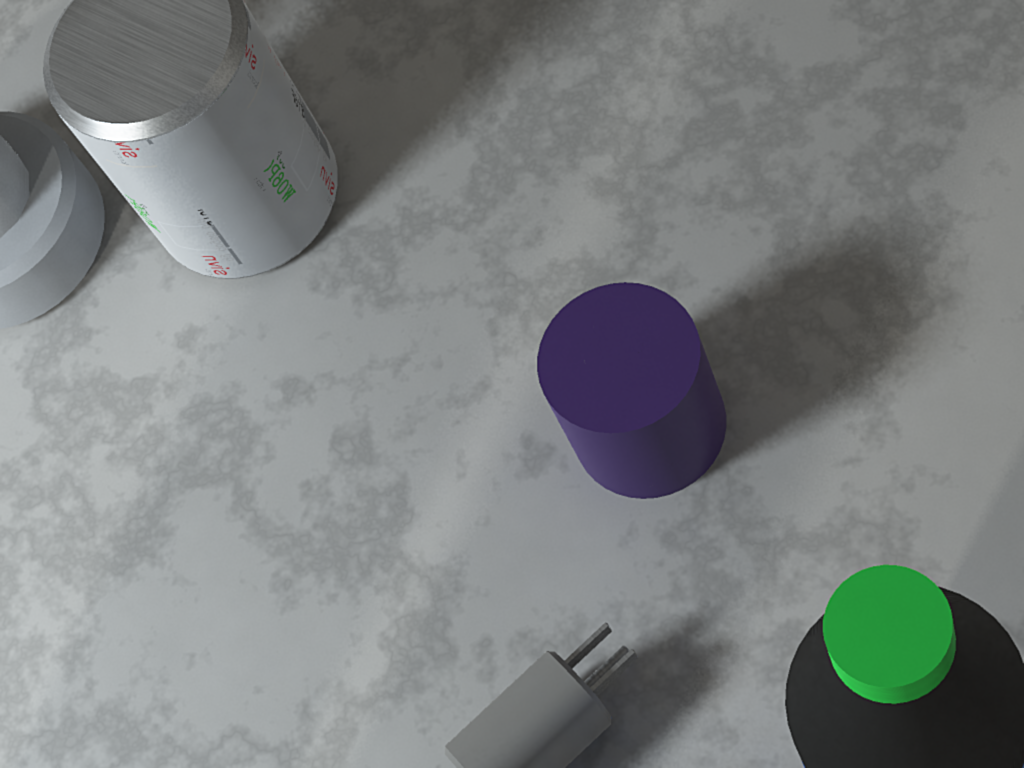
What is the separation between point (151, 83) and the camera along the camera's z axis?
736 mm

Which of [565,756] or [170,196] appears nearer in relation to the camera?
[565,756]

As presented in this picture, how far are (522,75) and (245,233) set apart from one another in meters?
0.125

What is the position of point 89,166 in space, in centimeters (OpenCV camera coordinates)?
(-16.6, -8.6, 86.6)

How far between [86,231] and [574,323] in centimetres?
21.7

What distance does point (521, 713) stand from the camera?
27.18 inches

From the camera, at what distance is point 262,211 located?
789mm

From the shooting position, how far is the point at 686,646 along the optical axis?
72.6 centimetres

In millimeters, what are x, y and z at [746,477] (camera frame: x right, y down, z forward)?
(80, 32, 746)

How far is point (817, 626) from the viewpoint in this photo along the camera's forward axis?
571 mm

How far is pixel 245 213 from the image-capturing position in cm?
78.5

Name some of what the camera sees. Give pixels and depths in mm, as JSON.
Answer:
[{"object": "cylinder", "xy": [633, 389], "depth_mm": 706}, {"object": "can", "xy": [195, 128], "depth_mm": 736}]

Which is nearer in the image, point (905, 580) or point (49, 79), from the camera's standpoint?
point (905, 580)

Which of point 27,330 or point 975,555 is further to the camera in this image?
point 27,330

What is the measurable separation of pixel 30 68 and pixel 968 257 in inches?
15.24

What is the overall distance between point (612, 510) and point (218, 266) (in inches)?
7.03

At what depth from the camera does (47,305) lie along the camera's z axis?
0.835 meters

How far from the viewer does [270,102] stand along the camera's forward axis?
76.2 cm
